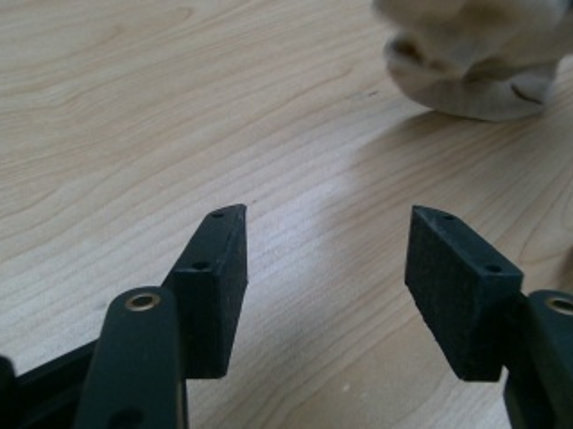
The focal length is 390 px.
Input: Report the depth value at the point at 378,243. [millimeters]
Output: 156 mm.
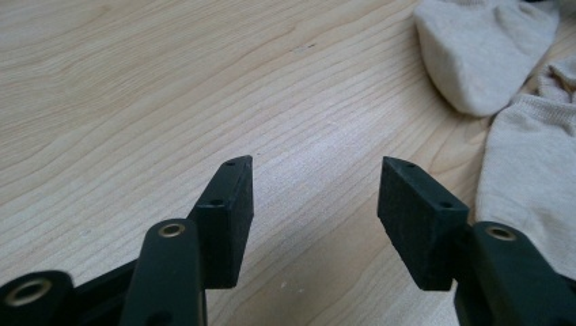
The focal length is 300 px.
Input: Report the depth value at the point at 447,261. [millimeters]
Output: 72 mm.
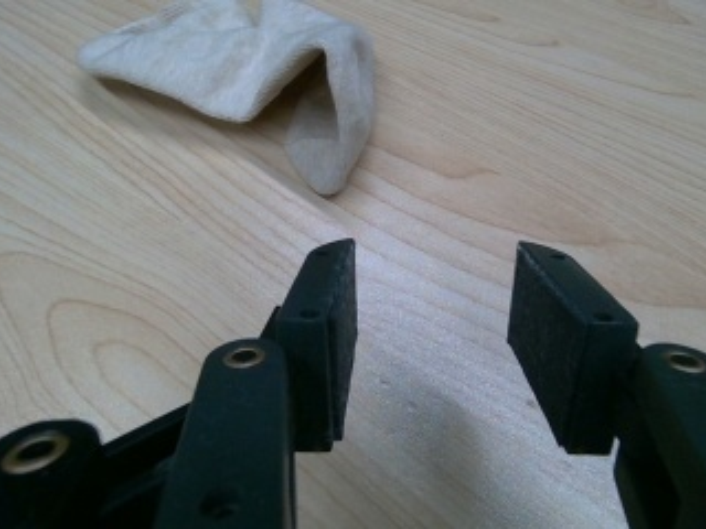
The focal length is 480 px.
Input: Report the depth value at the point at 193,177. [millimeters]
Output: 175 mm.
